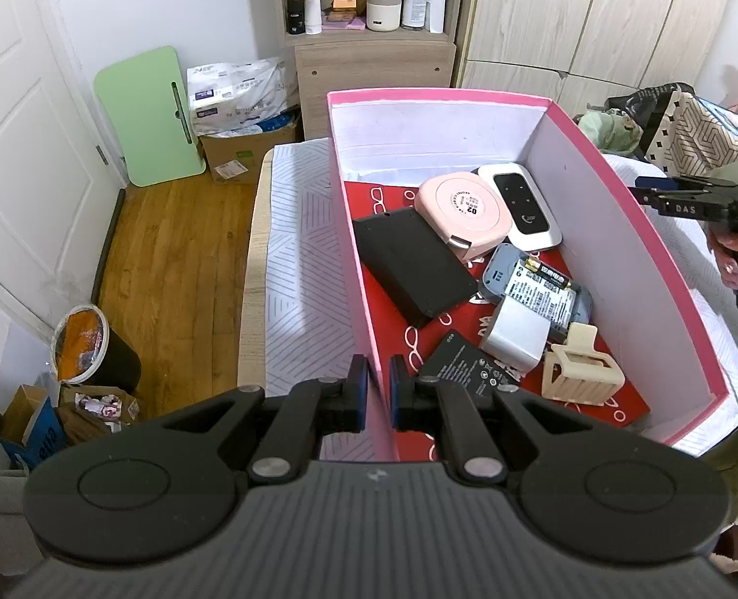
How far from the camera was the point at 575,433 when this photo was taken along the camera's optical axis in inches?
2.54

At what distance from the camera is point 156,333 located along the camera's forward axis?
1.037 m

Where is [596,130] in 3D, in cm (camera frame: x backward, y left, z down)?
(-98.3, -80.0, -58.0)

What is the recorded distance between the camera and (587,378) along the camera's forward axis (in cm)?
20.3

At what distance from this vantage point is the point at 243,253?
1.186 m

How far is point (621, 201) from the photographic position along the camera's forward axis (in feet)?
0.720

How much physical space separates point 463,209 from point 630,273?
14.6 centimetres

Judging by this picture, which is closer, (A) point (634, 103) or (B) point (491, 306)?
(B) point (491, 306)

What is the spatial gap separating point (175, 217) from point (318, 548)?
4.867ft

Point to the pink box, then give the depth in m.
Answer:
(624, 231), 0.223 m

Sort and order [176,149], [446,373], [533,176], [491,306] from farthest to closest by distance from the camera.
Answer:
[176,149]
[533,176]
[491,306]
[446,373]

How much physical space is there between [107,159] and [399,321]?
160.1 centimetres

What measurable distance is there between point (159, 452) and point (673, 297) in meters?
0.278

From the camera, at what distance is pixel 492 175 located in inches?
12.77

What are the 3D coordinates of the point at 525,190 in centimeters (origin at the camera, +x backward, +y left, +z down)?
(-32.0, -15.3, -10.5)

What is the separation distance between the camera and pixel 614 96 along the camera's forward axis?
3.174 feet

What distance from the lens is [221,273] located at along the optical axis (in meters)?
1.152

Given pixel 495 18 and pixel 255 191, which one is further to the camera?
pixel 255 191
